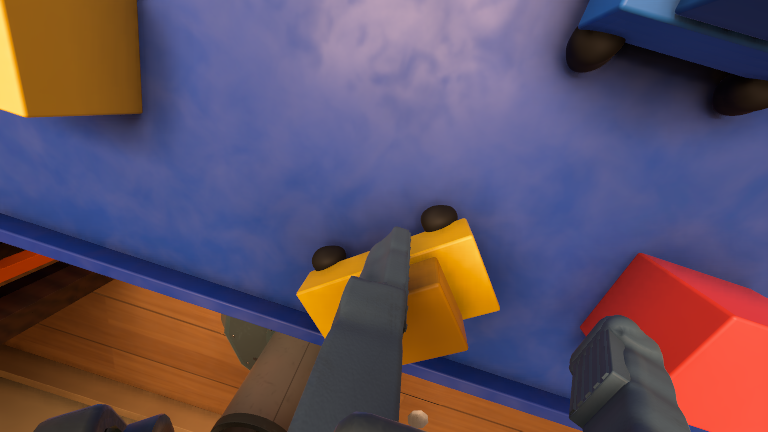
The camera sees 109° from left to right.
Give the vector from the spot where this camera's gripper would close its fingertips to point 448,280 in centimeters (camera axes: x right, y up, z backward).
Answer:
(3.1, -2.0, -3.0)

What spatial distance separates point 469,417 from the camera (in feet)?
3.472

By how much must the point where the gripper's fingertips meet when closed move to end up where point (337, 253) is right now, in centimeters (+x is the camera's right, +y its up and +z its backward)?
(-4.7, -0.8, -6.9)

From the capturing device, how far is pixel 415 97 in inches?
7.33

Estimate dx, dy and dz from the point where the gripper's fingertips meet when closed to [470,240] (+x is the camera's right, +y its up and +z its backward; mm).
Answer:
(42, 7, -17)

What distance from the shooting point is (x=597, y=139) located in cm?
18.3

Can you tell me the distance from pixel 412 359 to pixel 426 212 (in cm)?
9.5

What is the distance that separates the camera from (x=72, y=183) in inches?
9.62

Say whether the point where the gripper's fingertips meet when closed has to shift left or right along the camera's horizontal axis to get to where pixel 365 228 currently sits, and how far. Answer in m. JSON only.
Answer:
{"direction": "left", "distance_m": 0.026}

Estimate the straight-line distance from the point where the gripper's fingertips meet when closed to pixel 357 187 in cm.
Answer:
8.5

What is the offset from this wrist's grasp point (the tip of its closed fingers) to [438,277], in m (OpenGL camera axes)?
(0.020, -0.012, -0.003)

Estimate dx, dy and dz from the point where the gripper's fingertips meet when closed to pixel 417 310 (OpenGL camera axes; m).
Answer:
(0.008, -0.031, -0.004)

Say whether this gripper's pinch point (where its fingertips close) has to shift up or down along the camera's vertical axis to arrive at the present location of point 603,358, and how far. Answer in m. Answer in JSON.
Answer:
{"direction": "down", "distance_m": 0.032}

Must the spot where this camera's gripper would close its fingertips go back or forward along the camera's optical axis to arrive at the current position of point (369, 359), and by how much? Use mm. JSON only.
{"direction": "back", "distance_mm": 84}

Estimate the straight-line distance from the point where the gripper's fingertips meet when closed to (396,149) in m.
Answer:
0.087

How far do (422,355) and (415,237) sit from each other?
0.246 feet

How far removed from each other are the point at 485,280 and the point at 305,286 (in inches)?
4.93

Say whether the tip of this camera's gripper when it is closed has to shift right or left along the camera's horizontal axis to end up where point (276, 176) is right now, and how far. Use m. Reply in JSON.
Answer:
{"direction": "left", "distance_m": 0.096}

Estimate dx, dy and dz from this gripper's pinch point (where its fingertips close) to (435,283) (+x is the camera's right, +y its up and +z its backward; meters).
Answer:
(0.017, -0.014, 0.002)

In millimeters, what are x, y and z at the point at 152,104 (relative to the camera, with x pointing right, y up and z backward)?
(-176, 85, -209)
